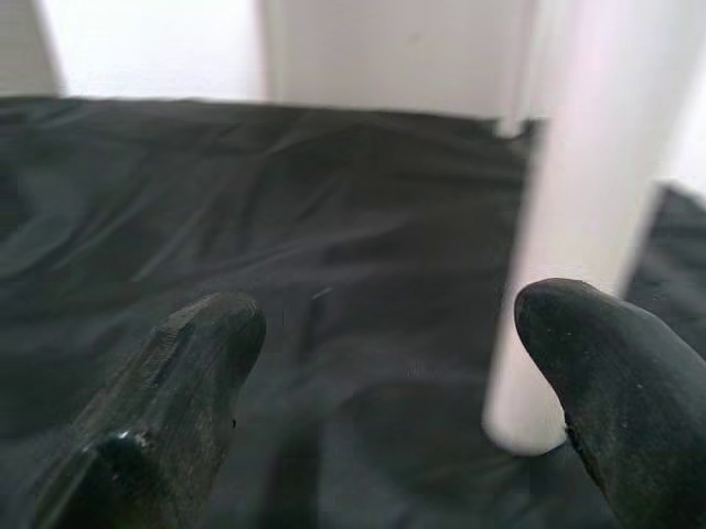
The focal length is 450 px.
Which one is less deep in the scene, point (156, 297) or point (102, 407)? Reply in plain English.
Point (102, 407), I think.
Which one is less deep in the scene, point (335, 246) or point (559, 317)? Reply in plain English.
Point (559, 317), I think.
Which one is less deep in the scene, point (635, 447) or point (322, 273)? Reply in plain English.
Point (635, 447), I think.
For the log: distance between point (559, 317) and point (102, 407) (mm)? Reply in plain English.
My estimate is 77 mm.
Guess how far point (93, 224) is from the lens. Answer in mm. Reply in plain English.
I'd estimate 267 mm.
